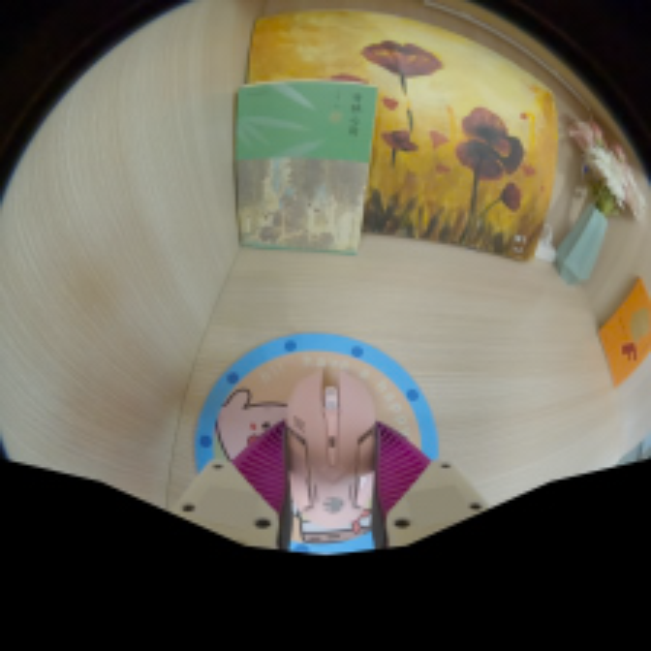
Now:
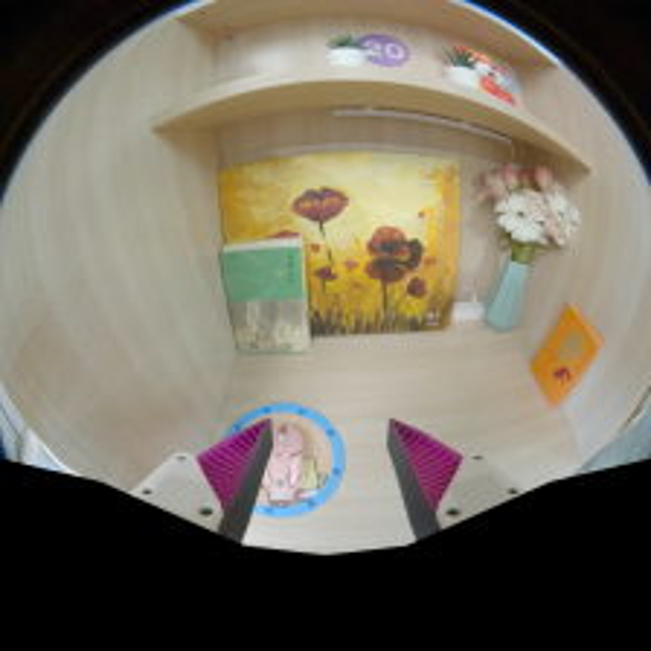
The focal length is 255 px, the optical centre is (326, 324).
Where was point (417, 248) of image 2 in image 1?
[518, 148]
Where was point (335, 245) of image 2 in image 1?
[420, 108]
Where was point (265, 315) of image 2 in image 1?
[298, 183]
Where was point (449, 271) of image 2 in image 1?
[544, 191]
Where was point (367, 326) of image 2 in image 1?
[443, 231]
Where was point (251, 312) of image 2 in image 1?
[273, 177]
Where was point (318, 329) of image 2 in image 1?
[373, 222]
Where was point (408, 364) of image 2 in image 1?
[499, 294]
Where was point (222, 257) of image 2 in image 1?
[239, 96]
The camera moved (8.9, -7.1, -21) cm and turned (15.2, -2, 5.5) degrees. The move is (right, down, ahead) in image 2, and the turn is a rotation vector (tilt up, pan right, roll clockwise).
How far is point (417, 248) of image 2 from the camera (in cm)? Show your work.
In image 1: (518, 148)
Lens distortion: too large to triangulate
Estimated depth: about 48.3 cm
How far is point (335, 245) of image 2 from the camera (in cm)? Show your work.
In image 1: (420, 108)
Lens distortion: too large to triangulate
Estimated depth: about 49.3 cm
